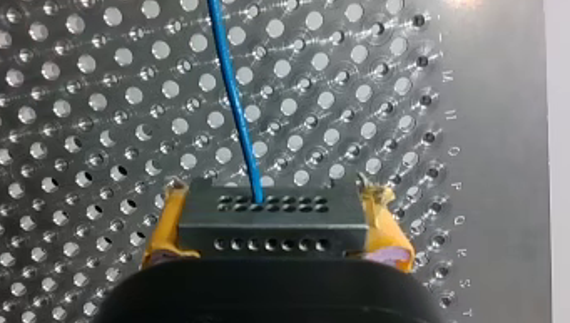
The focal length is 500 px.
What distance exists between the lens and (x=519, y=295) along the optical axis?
32.4cm

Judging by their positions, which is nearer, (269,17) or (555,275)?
(269,17)

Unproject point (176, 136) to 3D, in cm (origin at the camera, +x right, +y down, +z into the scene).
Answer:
(-6.0, -1.4, 27.8)

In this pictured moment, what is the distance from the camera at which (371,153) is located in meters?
0.29

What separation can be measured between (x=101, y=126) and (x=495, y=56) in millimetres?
217

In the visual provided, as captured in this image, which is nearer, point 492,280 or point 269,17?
point 269,17

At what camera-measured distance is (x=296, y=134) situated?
0.922 feet

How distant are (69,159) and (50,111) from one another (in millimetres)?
28

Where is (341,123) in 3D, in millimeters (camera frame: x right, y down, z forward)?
(31, -21, 280)

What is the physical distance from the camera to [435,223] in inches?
12.25

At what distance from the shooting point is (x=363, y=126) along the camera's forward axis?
0.28 m

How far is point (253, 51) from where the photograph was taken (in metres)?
0.27

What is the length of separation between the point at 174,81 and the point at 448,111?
0.498 feet

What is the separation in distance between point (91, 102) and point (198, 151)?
6.2cm

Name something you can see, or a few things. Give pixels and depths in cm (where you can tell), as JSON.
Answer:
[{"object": "blue cable", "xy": [231, 76]}, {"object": "black connector", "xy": [269, 215]}, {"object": "perforated table", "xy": [44, 94], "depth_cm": 27.2}]

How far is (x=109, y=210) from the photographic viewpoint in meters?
0.29

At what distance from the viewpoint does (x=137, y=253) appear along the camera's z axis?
0.30 meters
